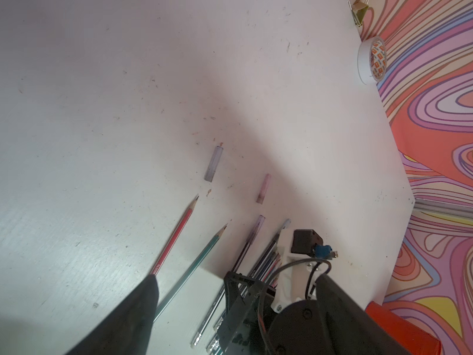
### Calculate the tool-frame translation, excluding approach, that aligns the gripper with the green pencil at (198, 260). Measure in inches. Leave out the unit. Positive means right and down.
[-2.0, 5.1]

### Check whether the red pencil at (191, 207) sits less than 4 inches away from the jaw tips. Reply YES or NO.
NO

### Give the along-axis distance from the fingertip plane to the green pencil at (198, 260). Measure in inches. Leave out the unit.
5.0

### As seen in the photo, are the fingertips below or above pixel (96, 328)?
above

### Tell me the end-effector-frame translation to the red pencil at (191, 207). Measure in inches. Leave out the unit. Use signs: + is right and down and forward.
[-2.3, 2.4, 5.7]

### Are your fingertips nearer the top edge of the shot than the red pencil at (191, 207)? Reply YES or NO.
NO

